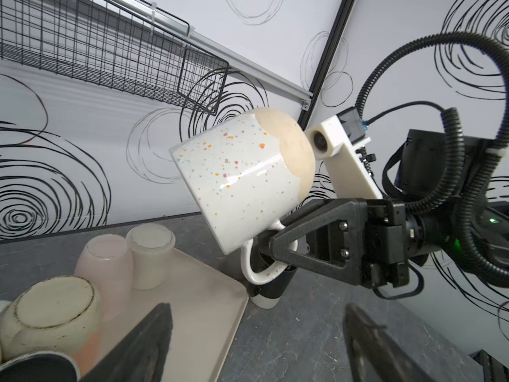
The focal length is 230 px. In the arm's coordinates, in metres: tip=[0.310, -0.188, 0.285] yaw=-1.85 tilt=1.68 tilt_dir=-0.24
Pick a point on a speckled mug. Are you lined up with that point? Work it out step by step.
Speckled mug: at (247, 163)
Going straight down, the gripper lands: below the image
Offset right in the image ≈ -0.019 m
Offset up in the image ≈ 0.073 m
Image right, in the arm's axes = (cos(yaw), sin(yaw)) = (cos(-1.85), sin(-1.85)) = (-0.276, -0.961)
Image up, in the arm's axes = (-sin(yaw), cos(yaw)) = (0.961, -0.276)
Move = offset right × image right + offset up × image up = -0.019 × (-0.276, -0.961) + 0.073 × (0.961, -0.276) = (0.075, -0.002) m
New position = tip + move = (0.310, -0.188) + (0.075, -0.002) = (0.385, -0.190) m
Length of the move = √(0.075² + (-0.002)²) = 0.075 m
Lined up (within 0.02 m)? 0.075 ≥ 0.02, so no
